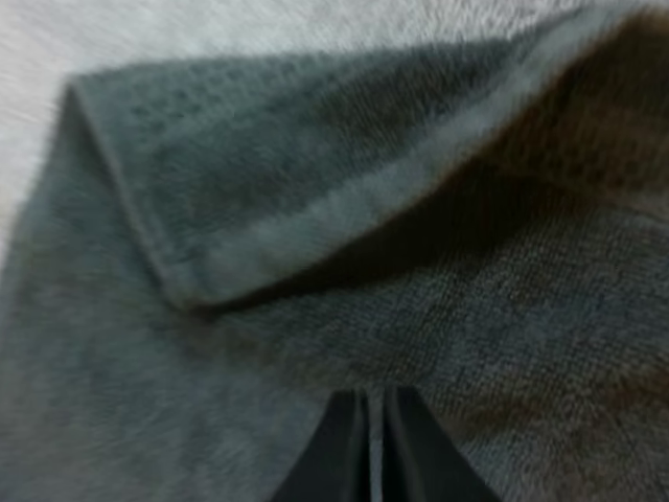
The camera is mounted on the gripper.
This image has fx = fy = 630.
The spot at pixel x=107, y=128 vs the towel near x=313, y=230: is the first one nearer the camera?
Nope.
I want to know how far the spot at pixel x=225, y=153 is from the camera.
20.2 centimetres.
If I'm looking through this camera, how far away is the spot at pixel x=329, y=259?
15.2 centimetres.
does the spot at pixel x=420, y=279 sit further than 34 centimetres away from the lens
Nope.
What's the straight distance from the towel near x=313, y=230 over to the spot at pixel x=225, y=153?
5.5 centimetres.
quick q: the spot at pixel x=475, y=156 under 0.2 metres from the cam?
Yep.
